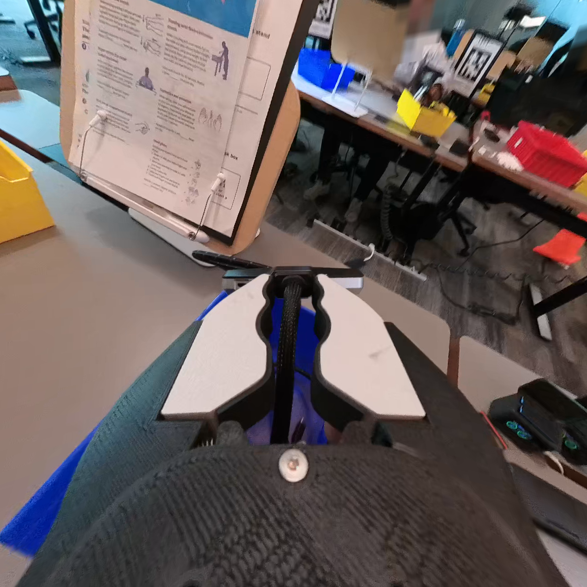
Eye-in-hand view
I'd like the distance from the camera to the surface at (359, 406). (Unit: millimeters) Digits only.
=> 65
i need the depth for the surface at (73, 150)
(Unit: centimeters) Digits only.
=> 36.7
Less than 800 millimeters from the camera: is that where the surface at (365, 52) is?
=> no
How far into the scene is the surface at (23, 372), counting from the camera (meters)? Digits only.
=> 0.294
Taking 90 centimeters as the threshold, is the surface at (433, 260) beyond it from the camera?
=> yes
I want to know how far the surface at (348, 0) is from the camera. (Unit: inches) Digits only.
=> 40.8
